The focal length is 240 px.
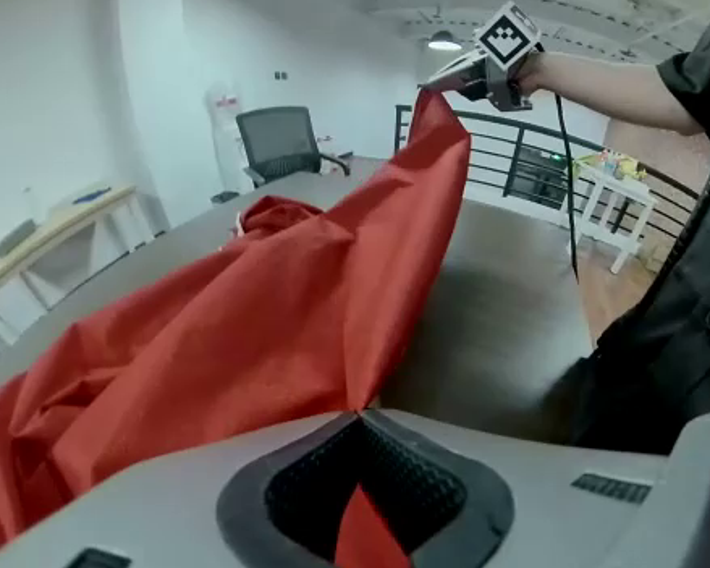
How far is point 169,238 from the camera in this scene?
473 mm

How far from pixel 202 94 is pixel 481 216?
263.3 cm

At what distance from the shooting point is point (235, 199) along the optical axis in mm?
615

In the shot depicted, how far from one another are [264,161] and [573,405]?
5.429 feet

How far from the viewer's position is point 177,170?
5.644 feet

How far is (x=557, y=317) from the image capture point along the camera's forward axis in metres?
0.264

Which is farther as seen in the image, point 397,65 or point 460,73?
point 397,65

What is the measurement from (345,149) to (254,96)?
1.941m

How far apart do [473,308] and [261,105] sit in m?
3.132

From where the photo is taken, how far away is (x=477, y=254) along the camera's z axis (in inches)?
14.94

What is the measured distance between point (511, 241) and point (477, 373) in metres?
0.317

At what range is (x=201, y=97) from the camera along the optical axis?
1.720 meters

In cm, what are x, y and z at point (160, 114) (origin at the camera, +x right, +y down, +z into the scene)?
(-152.4, -132.7, 138.9)

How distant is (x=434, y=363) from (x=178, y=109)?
2534 millimetres

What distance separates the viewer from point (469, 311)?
28.2 centimetres

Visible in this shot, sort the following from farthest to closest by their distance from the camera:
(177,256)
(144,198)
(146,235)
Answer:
(144,198), (146,235), (177,256)

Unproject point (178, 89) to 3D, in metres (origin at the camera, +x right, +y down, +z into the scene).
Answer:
(-1.457, -1.593, 1.437)

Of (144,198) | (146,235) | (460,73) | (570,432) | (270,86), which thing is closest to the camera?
(570,432)

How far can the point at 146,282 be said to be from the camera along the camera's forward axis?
0.353 metres

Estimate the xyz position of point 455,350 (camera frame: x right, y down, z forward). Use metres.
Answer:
(0.105, 0.070, 0.240)

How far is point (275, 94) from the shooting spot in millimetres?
2416

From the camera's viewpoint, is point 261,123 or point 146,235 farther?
point 261,123

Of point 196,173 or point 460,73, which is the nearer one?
point 460,73
